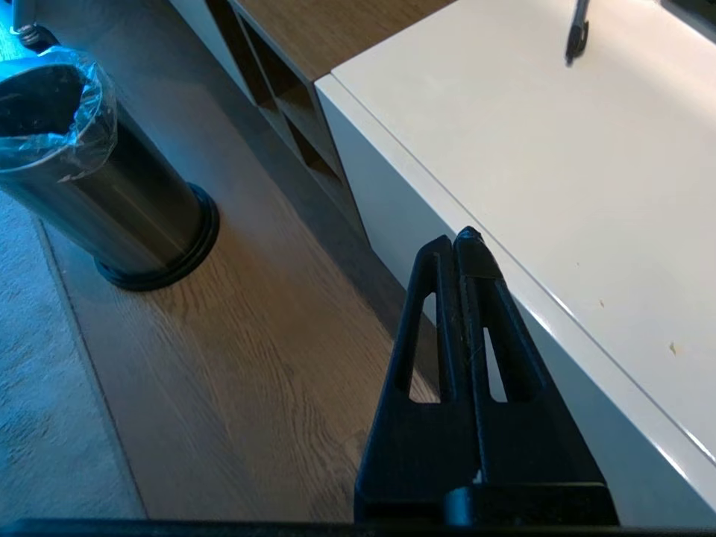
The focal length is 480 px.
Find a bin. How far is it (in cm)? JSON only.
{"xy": [50, 139], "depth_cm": 58.2}
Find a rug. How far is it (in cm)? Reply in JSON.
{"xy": [20, 405], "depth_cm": 74.4}
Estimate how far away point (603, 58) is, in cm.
40.4
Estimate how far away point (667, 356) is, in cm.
28.5
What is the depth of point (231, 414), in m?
0.712
